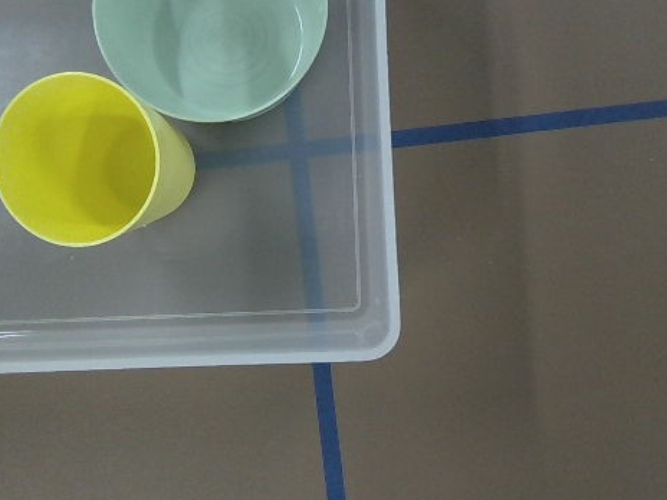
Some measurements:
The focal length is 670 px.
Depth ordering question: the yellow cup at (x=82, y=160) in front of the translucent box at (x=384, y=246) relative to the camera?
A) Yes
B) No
B) No

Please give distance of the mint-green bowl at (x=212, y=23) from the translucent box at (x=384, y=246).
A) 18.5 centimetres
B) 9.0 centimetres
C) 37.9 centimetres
A) 18.5 centimetres

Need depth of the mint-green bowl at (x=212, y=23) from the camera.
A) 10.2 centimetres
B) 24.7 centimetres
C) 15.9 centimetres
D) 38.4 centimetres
D) 38.4 centimetres

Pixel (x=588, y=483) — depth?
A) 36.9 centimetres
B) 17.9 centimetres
A) 36.9 centimetres

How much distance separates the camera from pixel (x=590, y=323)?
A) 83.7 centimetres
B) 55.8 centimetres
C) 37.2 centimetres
C) 37.2 centimetres

